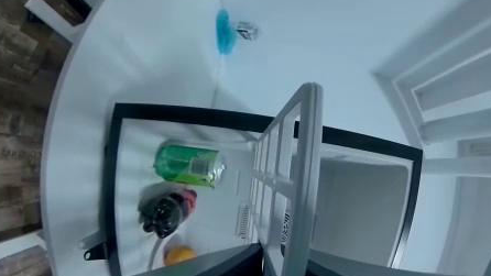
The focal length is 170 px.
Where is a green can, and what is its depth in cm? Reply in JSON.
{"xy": [188, 166], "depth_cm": 24.0}
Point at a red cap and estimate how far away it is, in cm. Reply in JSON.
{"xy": [191, 198], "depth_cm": 28.8}
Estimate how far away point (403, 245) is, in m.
0.201
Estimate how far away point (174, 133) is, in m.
0.223
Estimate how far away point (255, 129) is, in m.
0.185
